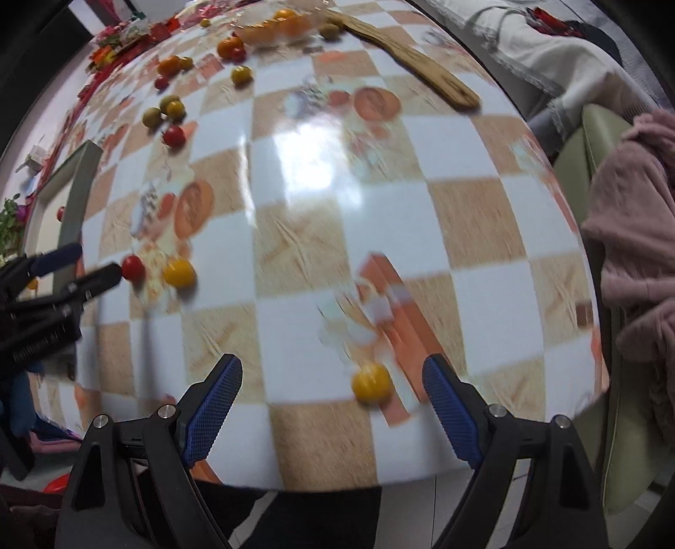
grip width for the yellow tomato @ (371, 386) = 2.2 cm
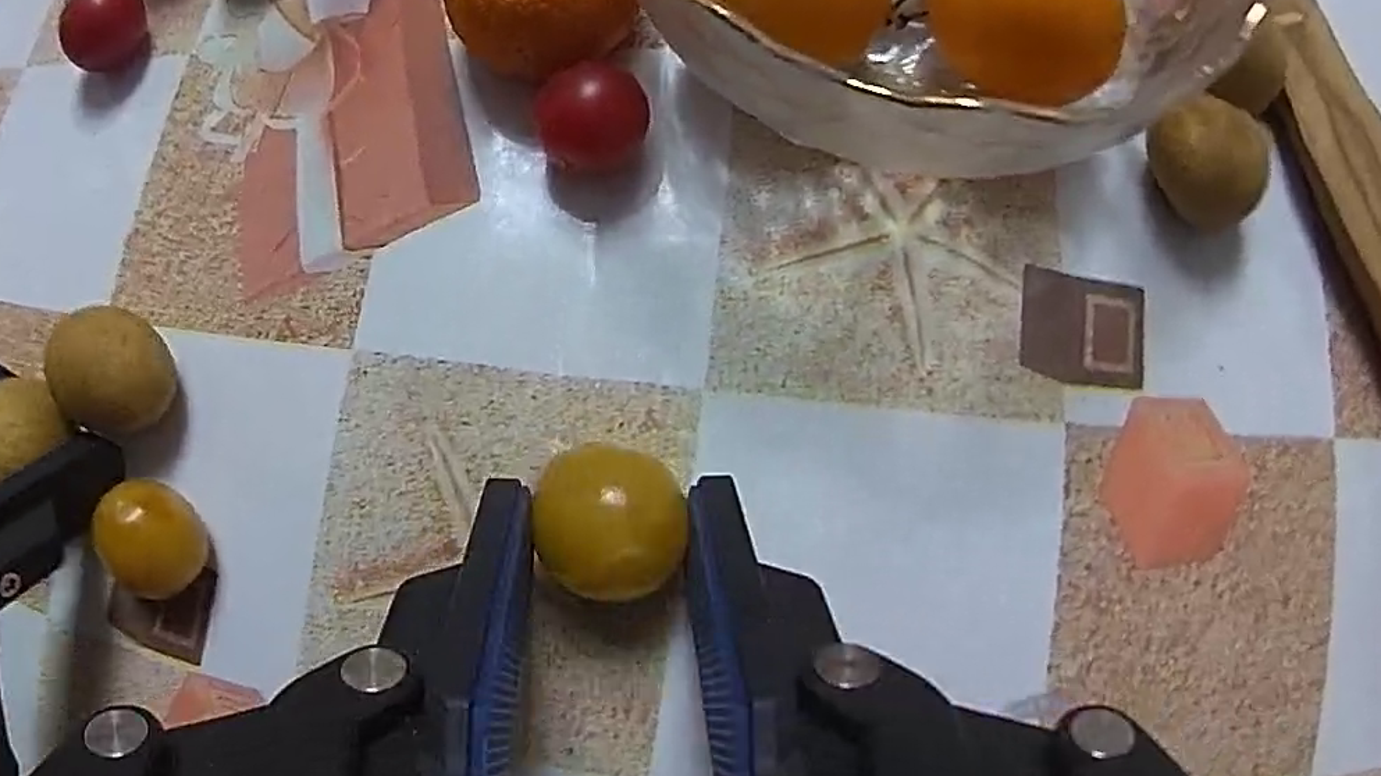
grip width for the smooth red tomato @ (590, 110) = 2.0 cm
